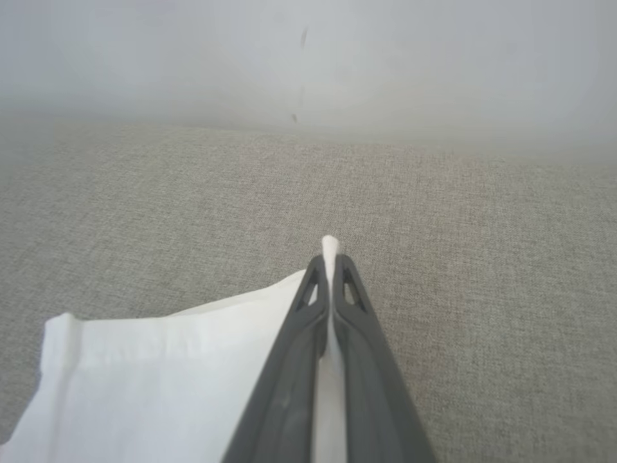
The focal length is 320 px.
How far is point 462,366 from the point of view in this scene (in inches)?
4.19

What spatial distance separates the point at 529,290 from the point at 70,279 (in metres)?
0.20

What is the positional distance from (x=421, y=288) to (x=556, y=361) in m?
0.06

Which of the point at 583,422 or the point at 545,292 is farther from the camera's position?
the point at 545,292

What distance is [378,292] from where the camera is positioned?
121 millimetres

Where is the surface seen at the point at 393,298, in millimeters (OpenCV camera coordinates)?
(33, 26, 120)

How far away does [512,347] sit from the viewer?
10.9cm

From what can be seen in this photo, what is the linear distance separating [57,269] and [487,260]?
19.2cm

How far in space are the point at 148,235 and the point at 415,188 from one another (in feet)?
0.41

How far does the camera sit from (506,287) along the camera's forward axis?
0.397 feet

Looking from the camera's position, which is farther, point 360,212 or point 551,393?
point 360,212

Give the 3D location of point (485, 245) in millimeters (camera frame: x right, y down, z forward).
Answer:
(77, 6, 131)

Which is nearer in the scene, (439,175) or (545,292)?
(545,292)

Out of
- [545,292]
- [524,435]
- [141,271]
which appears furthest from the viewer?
[141,271]

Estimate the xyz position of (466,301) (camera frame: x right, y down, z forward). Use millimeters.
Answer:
(62, 27, 119)

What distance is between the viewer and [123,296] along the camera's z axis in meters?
0.14

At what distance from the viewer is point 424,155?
0.533 feet

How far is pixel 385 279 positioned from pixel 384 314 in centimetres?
1.4

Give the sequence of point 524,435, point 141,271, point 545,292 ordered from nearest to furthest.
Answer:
point 524,435, point 545,292, point 141,271

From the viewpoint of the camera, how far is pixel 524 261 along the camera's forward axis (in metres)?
0.13

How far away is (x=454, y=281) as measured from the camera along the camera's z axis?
0.12 meters

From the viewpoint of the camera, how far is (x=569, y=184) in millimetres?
151

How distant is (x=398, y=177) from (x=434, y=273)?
53 mm
